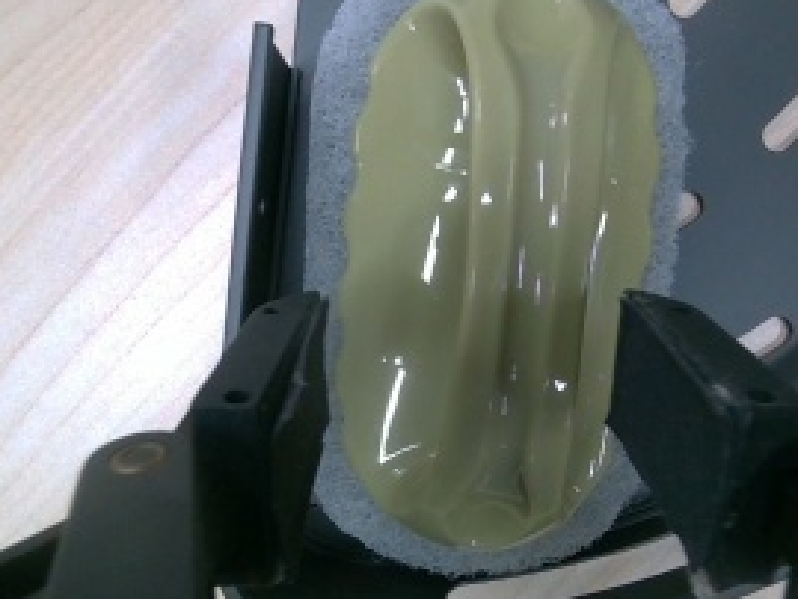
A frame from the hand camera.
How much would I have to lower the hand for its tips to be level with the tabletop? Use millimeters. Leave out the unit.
49
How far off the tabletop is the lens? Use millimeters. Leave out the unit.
160
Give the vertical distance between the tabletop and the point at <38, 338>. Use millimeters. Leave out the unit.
0
